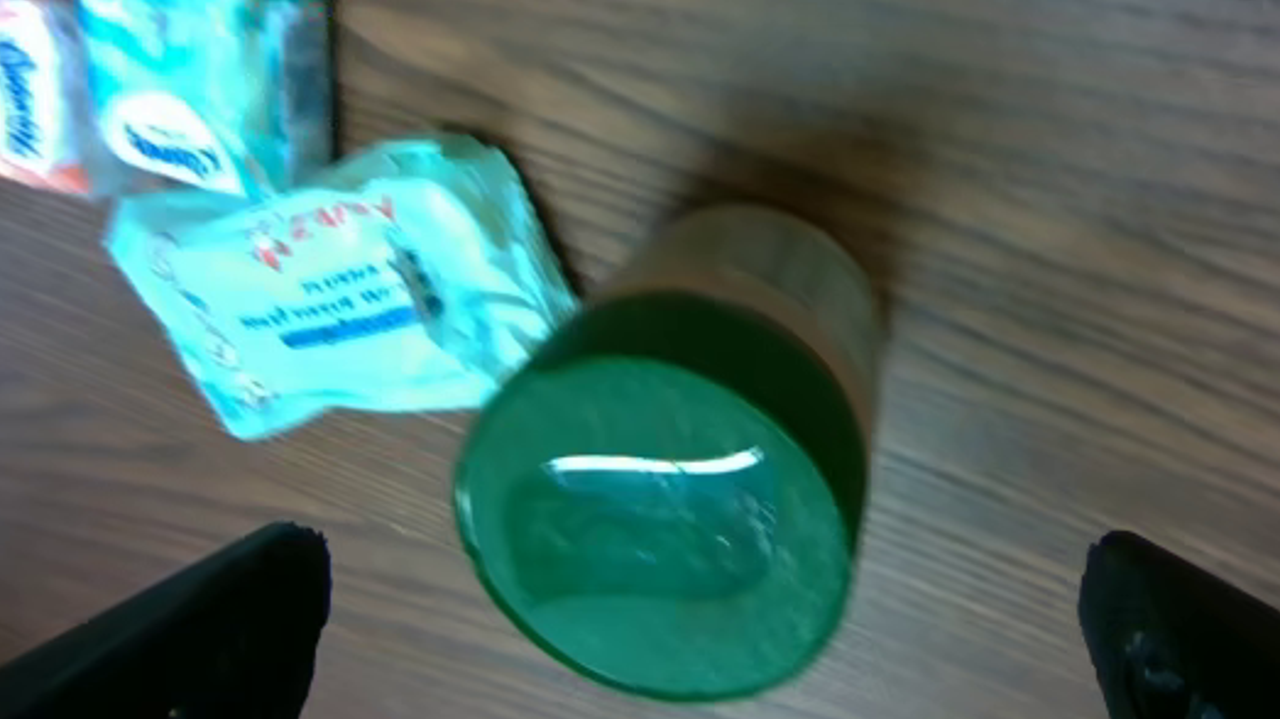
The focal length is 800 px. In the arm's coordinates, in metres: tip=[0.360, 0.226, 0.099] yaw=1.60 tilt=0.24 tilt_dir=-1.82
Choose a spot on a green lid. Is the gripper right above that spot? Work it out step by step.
Green lid: at (662, 475)
Spot straight below the gripper: (731, 496)
Error right in the picture: about -0.010 m
Error up in the picture: about 0.001 m
Picture right, in the arm's axes = (cos(yaw), sin(yaw)) = (cos(1.60), sin(1.60)) = (-0.029, 1.000)
Picture up, in the arm's axes = (-sin(yaw), cos(yaw)) = (-1.000, -0.029)
Move = error right * picture right + error up * picture up = -0.010 * (-0.029, 1.000) + 0.001 * (-1.000, -0.029) = (-0.001, -0.010) m
Target = tip + move = (0.360, 0.226) + (-0.001, -0.010) = (0.359, 0.216) m
Length of the move = sqrt((-0.001)^2 + (-0.010)^2) = 0.010 m
Lined up (within 0.02 m)? 0.010 < 0.02, so yes
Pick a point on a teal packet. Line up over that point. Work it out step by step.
Teal packet: at (363, 294)
Spot straight below the gripper: (731, 496)
Error right in the picture: about -0.103 m
Error up in the picture: about -0.005 m (measured in the arm's xy plane; from this camera angle, the point appears above the landing spot)
Picture right, in the arm's axes = (cos(yaw), sin(yaw)) = (cos(1.60), sin(1.60)) = (-0.029, 1.000)
Picture up, in the arm's axes = (-sin(yaw), cos(yaw)) = (-1.000, -0.029)
Move = error right * picture right + error up * picture up = -0.103 * (-0.029, 1.000) + (-0.005) * (-1.000, -0.029) = (0.008, -0.103) m
Target = tip + move = (0.360, 0.226) + (0.008, -0.103) = (0.368, 0.123) m
Length of the move = sqrt(0.008^2 + (-0.103)^2) = 0.103 m
Lined up to begin with (within 0.02 m)? 0.103 >= 0.02, so no
